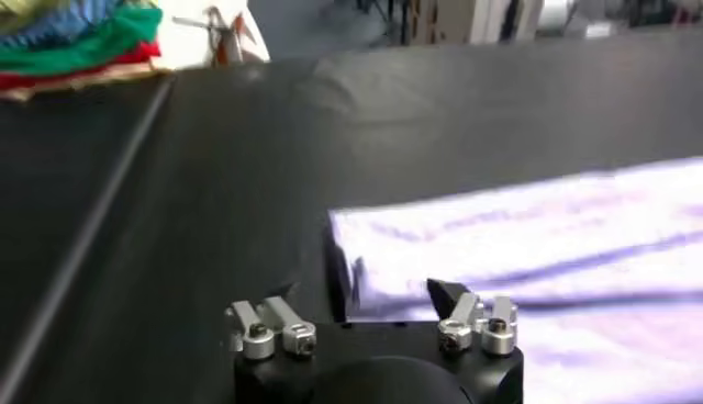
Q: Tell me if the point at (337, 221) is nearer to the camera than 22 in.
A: yep
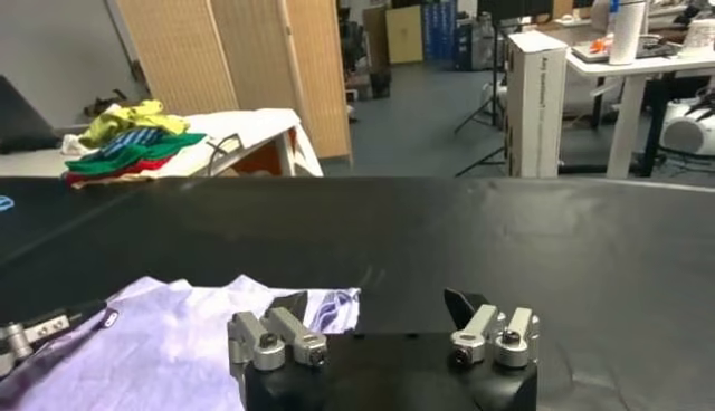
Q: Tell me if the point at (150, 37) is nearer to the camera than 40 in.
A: nope
